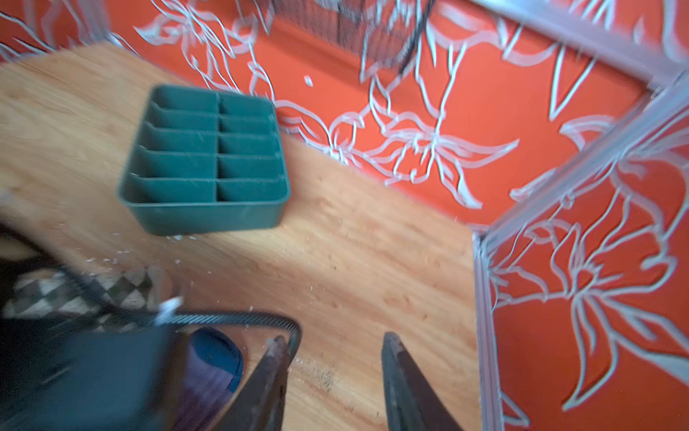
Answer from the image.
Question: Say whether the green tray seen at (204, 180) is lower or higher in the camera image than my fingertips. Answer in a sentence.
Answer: In the camera image, the green tray seen at (204, 180) appears higher than the fingertips.

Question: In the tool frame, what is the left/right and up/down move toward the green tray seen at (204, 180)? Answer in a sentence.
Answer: Move the gripper 21.2 centimetres to the left and 5.1 centimetres down.

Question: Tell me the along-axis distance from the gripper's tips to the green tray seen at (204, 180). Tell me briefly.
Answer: About 31.2 centimetres, forward only.

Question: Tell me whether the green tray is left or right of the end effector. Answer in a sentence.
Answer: The answer is left.

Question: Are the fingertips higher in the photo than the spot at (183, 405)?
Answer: Yes.

